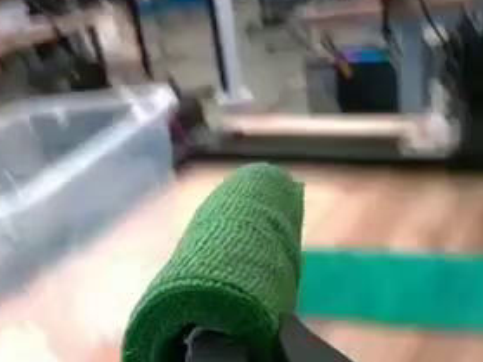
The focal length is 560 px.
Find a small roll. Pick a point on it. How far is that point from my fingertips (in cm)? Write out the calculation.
Where the fingertips would meet: at (251, 346), depth ≈ 11.0 cm
Small roll: at (222, 271), depth ≈ 10.0 cm
Ahead = object depth - fingertip depth = 10.0 - 11.0 = -1.0 cm
Right of the fingertips ≈ -0.6 cm
Down from the fingertips ≈ -1.5 cm
Distance = √(ahead² + right² + down²) = √((-1.0)² + (-0.6)² + (-1.5)²) = 1.9 cm
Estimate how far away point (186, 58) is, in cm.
458.6
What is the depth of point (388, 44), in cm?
198.1
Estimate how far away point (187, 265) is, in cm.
10.3
